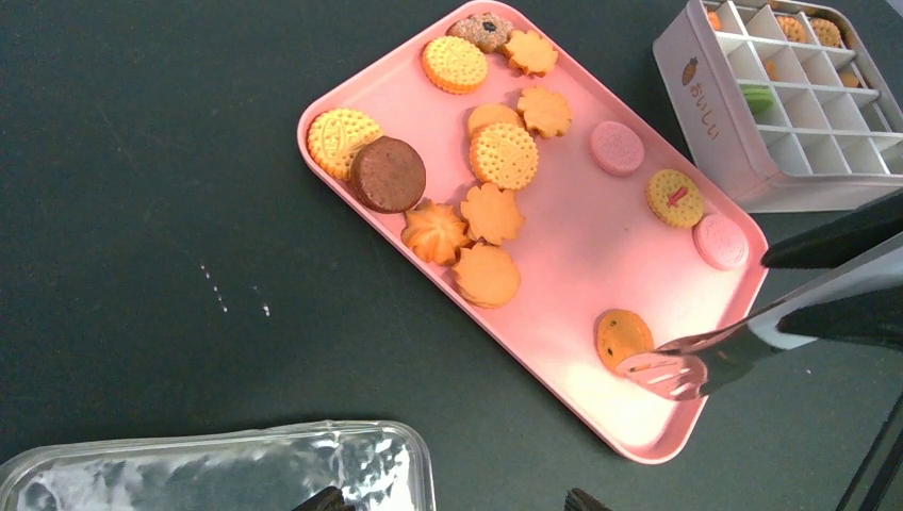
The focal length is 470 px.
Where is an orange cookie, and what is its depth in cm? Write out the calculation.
Position in the image: (456, 66)
Edges: (424, 50), (485, 80)
Apparent size = sqrt((485 - 424)^2 + (80 - 50)^2) = 68 px
Actual size: about 4.8 cm
Distance = focal length * actual size / apparent size = 470 * 4.8 / 68 = 33.2 cm
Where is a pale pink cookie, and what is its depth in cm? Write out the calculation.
Position in the image: (719, 238)
Edges: (709, 215), (732, 269)
Apparent size = sqrt((732 - 709)^2 + (269 - 215)^2) = 59 px
Actual size: about 4.4 cm
Distance = focal length * actual size / apparent size = 470 * 4.4 / 59 = 35.1 cm
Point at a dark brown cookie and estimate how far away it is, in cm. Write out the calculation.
Position in the image: (387, 167)
Edges: (350, 174), (425, 174)
Apparent size = 425 - 350 = 75 px
Actual size: about 4.4 cm
Distance = focal length * actual size / apparent size = 470 * 4.4 / 75 = 27.6 cm
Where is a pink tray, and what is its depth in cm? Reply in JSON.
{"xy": [603, 260], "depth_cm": 31.6}
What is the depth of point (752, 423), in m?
0.306
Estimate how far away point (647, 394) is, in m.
0.290
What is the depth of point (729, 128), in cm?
35.1
